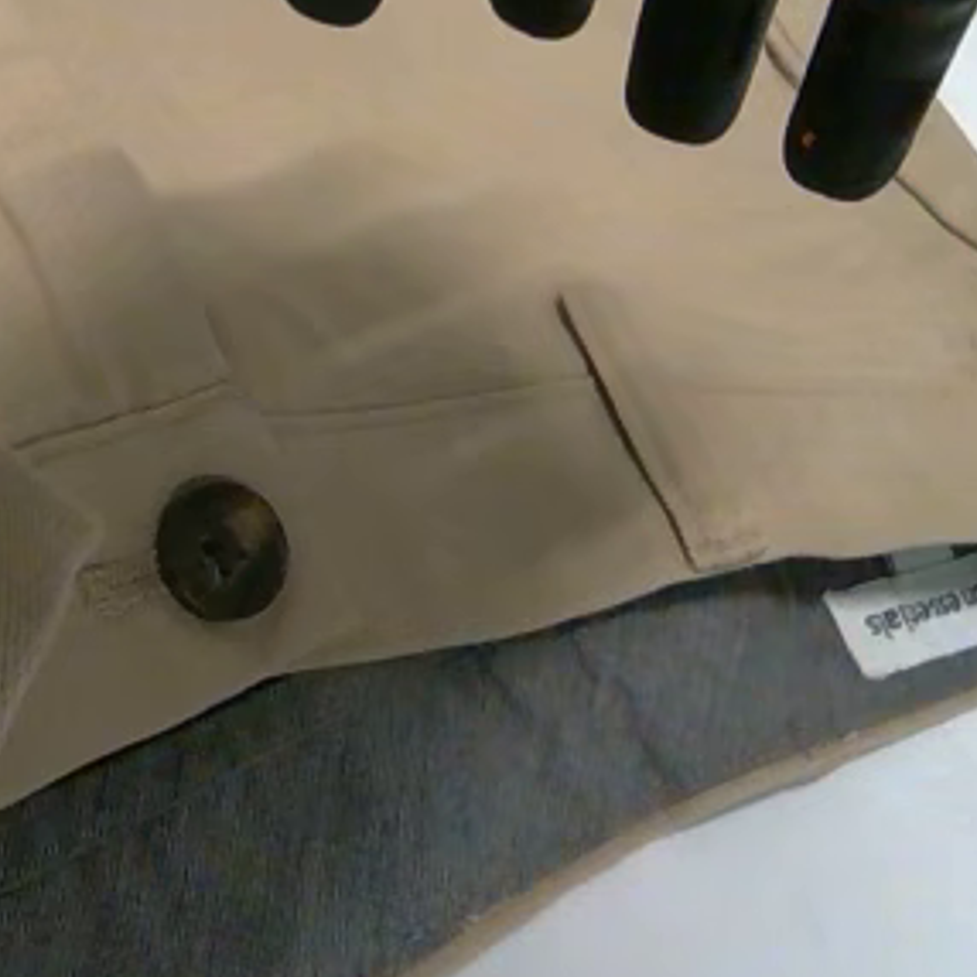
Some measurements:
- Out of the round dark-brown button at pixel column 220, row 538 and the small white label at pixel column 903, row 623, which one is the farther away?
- Of the round dark-brown button at pixel column 220, row 538 and the small white label at pixel column 903, row 623, the one sitting further away is the small white label.
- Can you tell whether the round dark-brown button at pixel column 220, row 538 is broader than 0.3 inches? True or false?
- true
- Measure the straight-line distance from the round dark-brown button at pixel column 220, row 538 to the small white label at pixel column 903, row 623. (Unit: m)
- The small white label at pixel column 903, row 623 lies at a distance from the round dark-brown button at pixel column 220, row 538 of about 0.137 meters.
